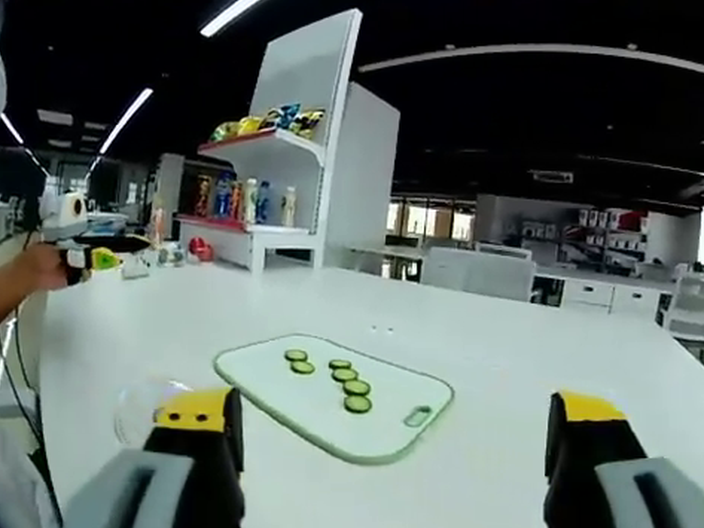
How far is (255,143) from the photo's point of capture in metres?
1.221

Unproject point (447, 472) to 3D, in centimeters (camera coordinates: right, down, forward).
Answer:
(7.4, 18.3, 22.0)

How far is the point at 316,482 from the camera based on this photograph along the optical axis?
206 millimetres

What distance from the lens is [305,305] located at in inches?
29.29

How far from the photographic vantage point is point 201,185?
1437 mm

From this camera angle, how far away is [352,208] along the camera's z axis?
10.274 feet

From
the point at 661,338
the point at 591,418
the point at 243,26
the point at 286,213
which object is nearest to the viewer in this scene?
the point at 591,418

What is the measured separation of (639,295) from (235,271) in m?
2.509

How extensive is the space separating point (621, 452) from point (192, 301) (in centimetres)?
74.5

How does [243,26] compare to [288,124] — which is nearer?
[288,124]

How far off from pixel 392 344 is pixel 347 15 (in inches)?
62.59

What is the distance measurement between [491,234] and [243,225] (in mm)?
4626

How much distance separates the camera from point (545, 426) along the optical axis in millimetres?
270

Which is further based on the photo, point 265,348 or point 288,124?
point 288,124

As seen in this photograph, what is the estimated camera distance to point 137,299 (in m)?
0.585

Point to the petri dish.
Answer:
(140, 408)

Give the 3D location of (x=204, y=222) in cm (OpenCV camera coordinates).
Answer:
(-64.2, -16.8, 124.4)

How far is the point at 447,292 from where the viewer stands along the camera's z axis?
1076 mm
